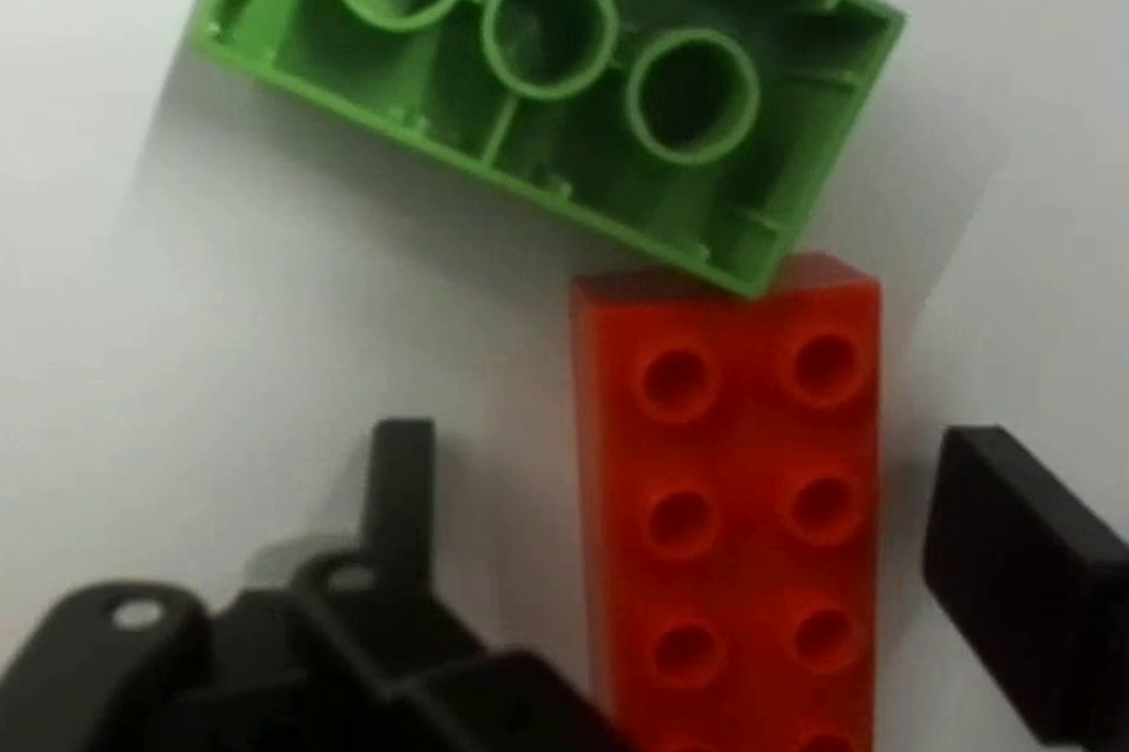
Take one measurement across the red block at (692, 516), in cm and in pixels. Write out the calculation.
True size ≈ 3.4 cm
Endpoints: (584, 516), (878, 516)
Apparent size = 878 - 584 = 294 px
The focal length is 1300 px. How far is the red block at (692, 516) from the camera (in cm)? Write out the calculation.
Distance = focal length · true size / apparent size = 1300 · 3.4 / 294 = 15.0 cm
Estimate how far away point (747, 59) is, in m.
0.135
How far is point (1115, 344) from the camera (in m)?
0.170
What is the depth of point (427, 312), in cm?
16.3
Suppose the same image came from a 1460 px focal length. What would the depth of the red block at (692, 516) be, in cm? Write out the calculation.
Distance = focal length · true size / apparent size = 1460 · 3.4 / 294 = 16.9 cm
